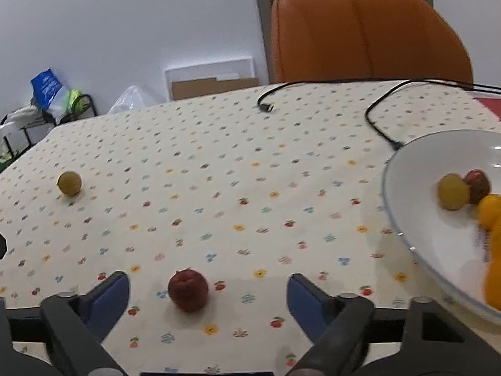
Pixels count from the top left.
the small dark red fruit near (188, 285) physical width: 2.5 centimeters
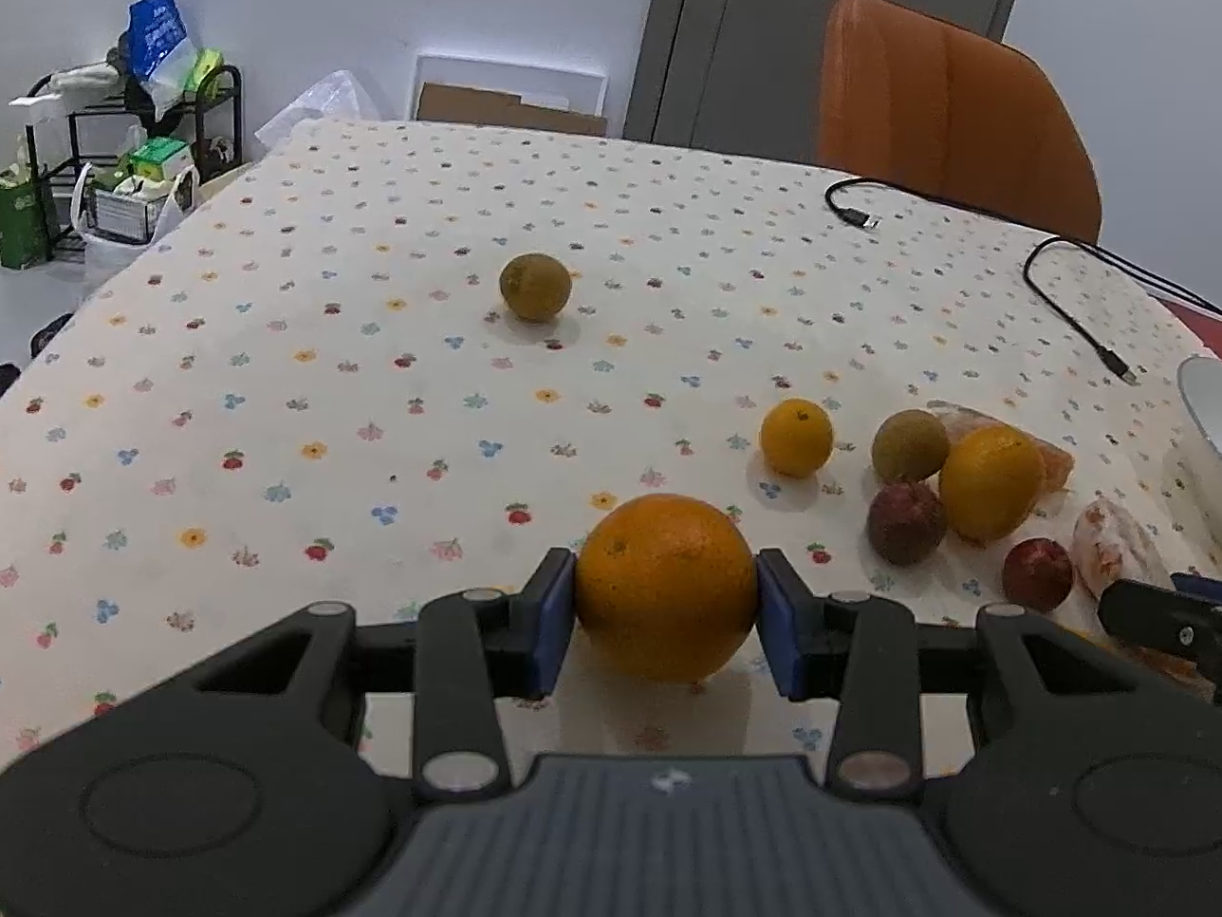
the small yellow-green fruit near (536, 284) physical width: 2.7 centimeters
